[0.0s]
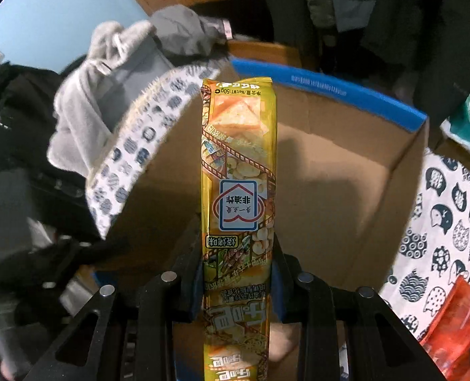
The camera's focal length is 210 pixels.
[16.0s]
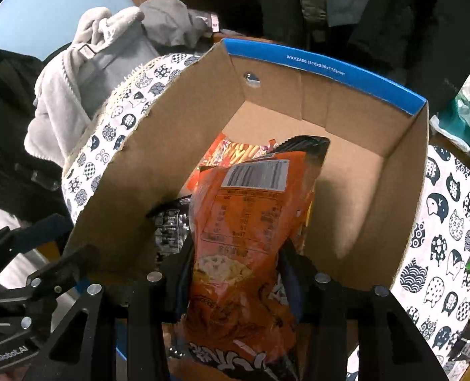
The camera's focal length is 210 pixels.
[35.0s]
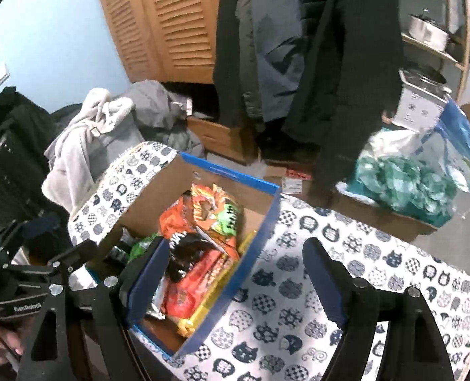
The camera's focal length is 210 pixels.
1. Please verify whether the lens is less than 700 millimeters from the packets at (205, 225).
Yes
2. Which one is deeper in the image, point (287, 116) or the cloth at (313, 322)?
It's point (287, 116).
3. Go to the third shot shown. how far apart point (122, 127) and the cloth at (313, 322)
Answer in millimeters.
That's roughly 709 millimeters.
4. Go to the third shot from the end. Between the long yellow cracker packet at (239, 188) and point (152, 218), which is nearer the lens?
The long yellow cracker packet at (239, 188) is closest.
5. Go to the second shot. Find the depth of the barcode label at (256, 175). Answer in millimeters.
105 millimeters or so.
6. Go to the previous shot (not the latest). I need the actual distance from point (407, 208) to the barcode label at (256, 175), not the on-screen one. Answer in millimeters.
108 millimeters
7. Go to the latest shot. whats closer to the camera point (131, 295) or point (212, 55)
That would be point (131, 295).
